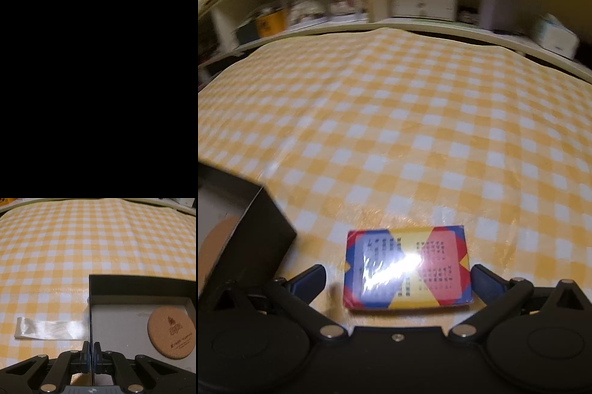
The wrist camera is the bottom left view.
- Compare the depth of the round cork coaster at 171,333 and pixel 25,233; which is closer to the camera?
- the round cork coaster at 171,333
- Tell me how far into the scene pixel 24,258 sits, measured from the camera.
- 11.7 inches
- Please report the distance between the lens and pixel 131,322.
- 9.0 inches
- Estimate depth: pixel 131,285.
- 8.6 inches
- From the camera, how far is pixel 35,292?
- 9.8 inches
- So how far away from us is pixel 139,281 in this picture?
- 8.4 inches
